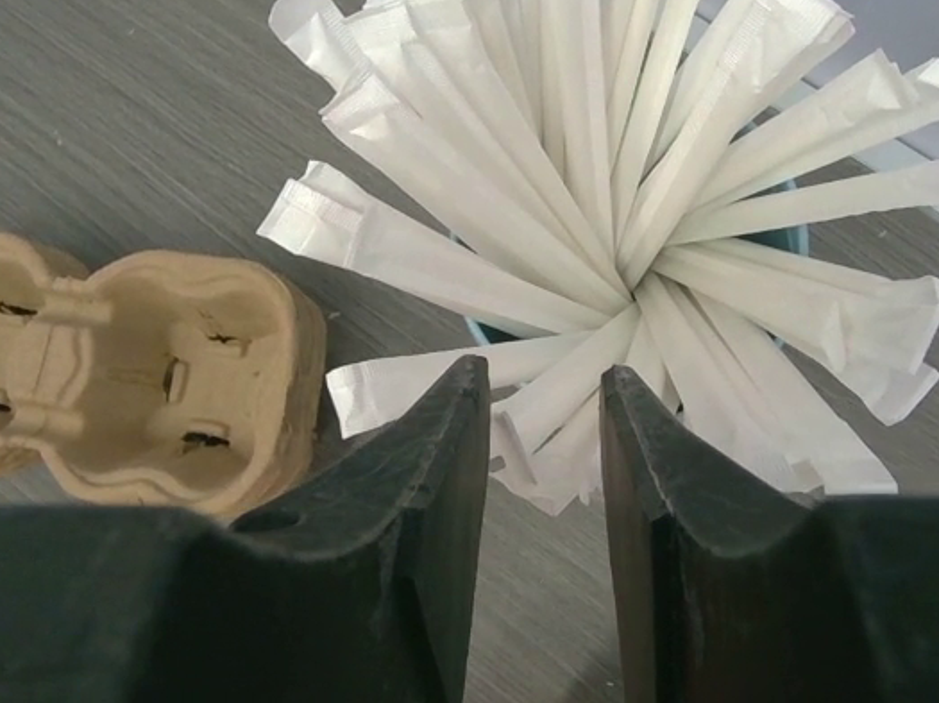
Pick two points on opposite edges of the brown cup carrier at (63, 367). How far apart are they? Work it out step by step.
Real size: about 9.0 cm
Endpoints: (51, 469), (76, 261)
Size in the image = sqrt((76 - 51)^2 + (469 - 261)^2) = 209 px
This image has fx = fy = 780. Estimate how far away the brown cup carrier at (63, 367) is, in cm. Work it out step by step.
Depth = focal length * real size / size in the image = 780 * 9.0 / 209 = 33.6 cm
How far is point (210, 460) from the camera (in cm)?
32.6
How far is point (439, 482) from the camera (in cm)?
8.8
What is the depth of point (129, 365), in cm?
33.3
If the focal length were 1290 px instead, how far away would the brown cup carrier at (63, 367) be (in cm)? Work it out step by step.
Depth = focal length * real size / size in the image = 1290 * 9.0 / 209 = 55.6 cm
